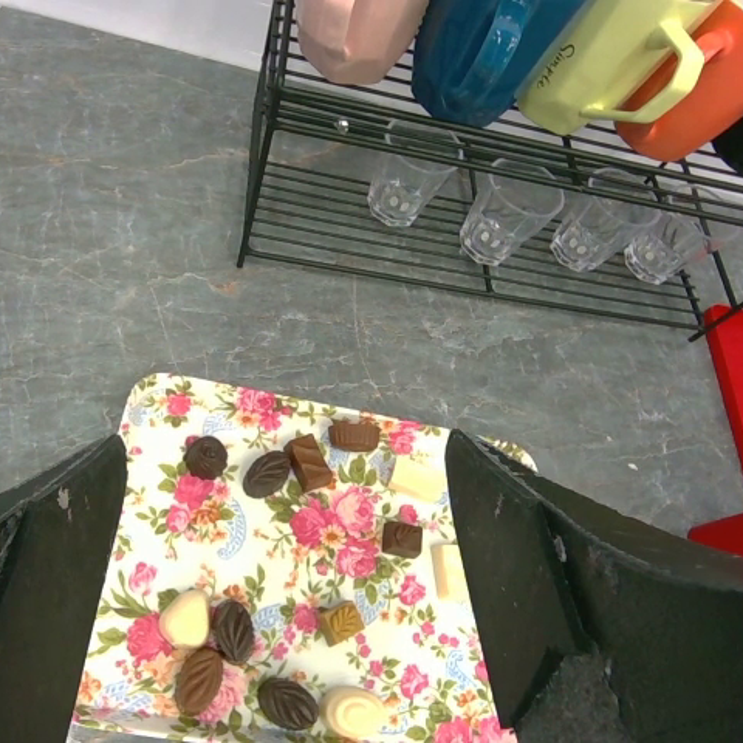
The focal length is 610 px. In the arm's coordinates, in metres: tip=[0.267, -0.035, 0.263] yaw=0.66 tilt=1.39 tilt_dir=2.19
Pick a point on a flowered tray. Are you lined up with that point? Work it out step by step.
Flowered tray: pixel (291, 553)
Spot straight below the gripper: (205, 598)
Offset right in the image ≈ 0.053 m
Offset up in the image ≈ 0.031 m
Image right, in the arm's axes = (cos(yaw), sin(yaw)) = (cos(0.66), sin(0.66)) = (0.790, 0.613)
Image up, in the arm's axes = (-sin(yaw), cos(yaw)) = (-0.613, 0.790)
Move = offset right * image right + offset up * image up = 0.053 * (0.790, 0.613) + 0.031 * (-0.613, 0.790) = (0.023, 0.057) m
New position = tip + move = (0.267, -0.035) + (0.023, 0.057) = (0.290, 0.022) m
Distance to move = sqrt(0.023^2 + 0.057^2) = 0.061 m
Lined up (within 0.02 m)? 0.061 >= 0.02, so no
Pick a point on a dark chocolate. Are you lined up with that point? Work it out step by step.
Dark chocolate: pixel (206, 457)
Spot straight below the gripper: (205, 598)
Offset right in the image ≈ -0.005 m
Offset up in the image ≈ 0.088 m
Image right, in the arm's axes = (cos(yaw), sin(yaw)) = (cos(0.66), sin(0.66)) = (0.790, 0.613)
Image up, in the arm's axes = (-sin(yaw), cos(yaw)) = (-0.613, 0.790)
Move = offset right * image right + offset up * image up = -0.005 * (0.790, 0.613) + 0.088 * (-0.613, 0.790) = (-0.058, 0.066) m
New position = tip + move = (0.267, -0.035) + (-0.058, 0.066) = (0.209, 0.031) m
Distance to move = sqrt((-0.058)^2 + 0.066^2) = 0.088 m
Lined up (within 0.02 m)? 0.088 >= 0.02, so no
